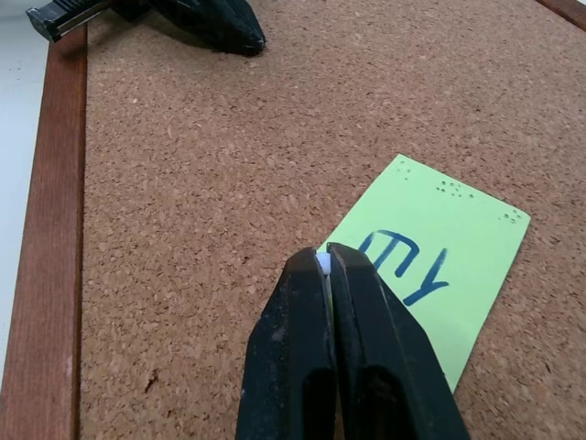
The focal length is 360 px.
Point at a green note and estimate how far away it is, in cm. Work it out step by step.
Pixel: (440, 240)
Opposite edges: (334, 230), (492, 303)
Size in pixels = sqrt((492 - 334)^2 + (303 - 230)^2) = 174 px
Physical size: about 5.2 cm
Distance = focal length * physical size / size in pixels = 360 * 5.2 / 174 = 10.8 cm
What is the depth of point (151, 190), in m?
0.130
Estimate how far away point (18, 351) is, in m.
0.097
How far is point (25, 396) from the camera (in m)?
0.090
